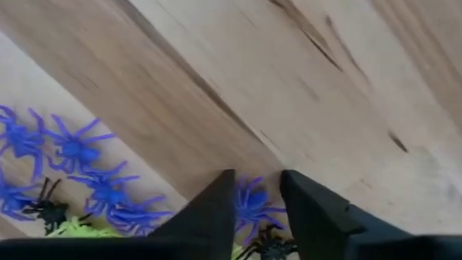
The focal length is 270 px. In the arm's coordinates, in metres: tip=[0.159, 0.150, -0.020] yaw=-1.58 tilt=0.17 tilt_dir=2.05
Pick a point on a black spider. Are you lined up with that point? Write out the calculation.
Black spider: at (268, 249)
Going straight down, the gripper lands at: (265, 179)
Offset right in the image ≈ 0.002 m
Offset up in the image ≈ -0.033 m
Image right, in the arm's axes = (cos(yaw), sin(yaw)) = (cos(-1.58), sin(-1.58)) = (-0.009, -1.000)
Image up, in the arm's axes = (-sin(yaw), cos(yaw)) = (1.000, -0.009)
Move = offset right × image right + offset up × image up = 0.002 × (-0.009, -1.000) + (-0.033) × (1.000, -0.009) = (-0.033, -0.002) m
Target = tip + move = (0.159, 0.150) + (-0.033, -0.002) = (0.126, 0.148) m
Distance to move = √((-0.033)² + (-0.002)²) = 0.033 m
Lined up (within 0.02 m)? 0.033 ≥ 0.02, so no
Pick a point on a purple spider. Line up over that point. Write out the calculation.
Purple spider: at (253, 203)
Going straight down, the gripper lands at: (265, 179)
Offset right in the image ≈ -0.005 m
Offset up in the image ≈ -0.009 m
Image right, in the arm's axes = (cos(yaw), sin(yaw)) = (cos(-1.58), sin(-1.58)) = (-0.009, -1.000)
Image up, in the arm's axes = (-sin(yaw), cos(yaw)) = (1.000, -0.009)
Move = offset right × image right + offset up × image up = -0.005 × (-0.009, -1.000) + (-0.009) × (1.000, -0.009) = (-0.009, 0.005) m
Target = tip + move = (0.159, 0.150) + (-0.009, 0.005) = (0.150, 0.155) m
Distance to move = √((-0.009)² + 0.005²) = 0.010 m
Lined up before moving (within 0.02 m)? 0.010 < 0.02, so yes
